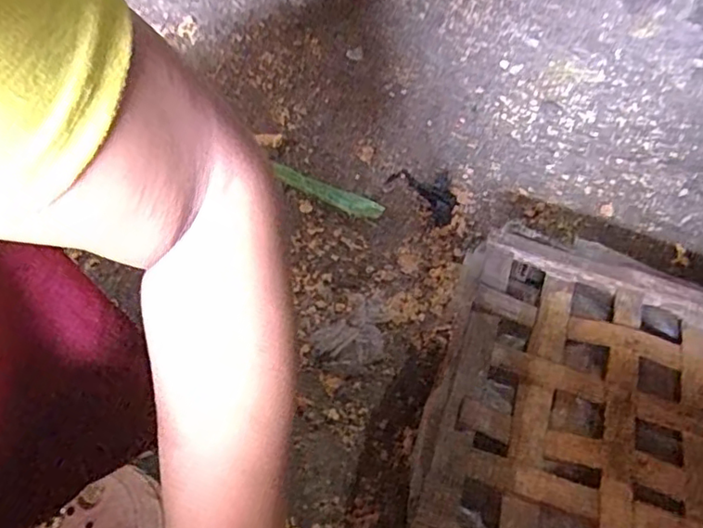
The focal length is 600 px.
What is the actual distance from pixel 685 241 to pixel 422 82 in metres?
0.441

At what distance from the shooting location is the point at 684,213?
0.755 m

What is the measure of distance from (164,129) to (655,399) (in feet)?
1.558

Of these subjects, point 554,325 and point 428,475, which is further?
point 554,325

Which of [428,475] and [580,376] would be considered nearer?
[428,475]

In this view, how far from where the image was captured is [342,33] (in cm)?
99.5

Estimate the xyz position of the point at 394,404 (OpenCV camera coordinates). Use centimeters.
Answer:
(4.6, 14.6, 62.8)

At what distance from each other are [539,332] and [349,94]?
0.481 m

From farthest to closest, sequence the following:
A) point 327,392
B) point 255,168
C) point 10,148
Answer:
point 327,392 > point 255,168 > point 10,148

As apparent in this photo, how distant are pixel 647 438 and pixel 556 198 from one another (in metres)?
0.366

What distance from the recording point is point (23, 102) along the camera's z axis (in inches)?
7.25

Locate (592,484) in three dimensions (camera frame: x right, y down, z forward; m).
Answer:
(0.193, 0.177, 0.474)

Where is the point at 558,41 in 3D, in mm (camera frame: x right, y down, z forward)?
(355, -380, 1000)

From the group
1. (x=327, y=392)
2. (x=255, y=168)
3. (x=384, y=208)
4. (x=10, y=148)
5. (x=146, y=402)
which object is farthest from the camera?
(x=384, y=208)

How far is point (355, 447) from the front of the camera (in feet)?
1.964

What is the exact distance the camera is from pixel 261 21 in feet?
3.152

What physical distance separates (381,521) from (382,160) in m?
0.454

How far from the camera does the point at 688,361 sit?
538 mm

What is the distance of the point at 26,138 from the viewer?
189 millimetres

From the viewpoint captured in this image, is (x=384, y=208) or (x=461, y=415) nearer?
(x=461, y=415)

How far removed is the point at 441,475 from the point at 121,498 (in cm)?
24.9

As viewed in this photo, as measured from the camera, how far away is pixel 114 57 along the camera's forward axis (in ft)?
0.697

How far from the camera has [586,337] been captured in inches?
21.79
